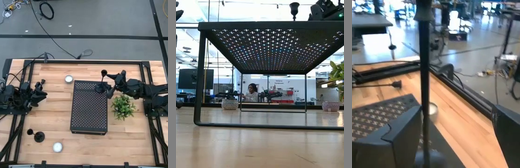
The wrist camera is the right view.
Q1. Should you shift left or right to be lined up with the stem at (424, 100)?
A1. Left

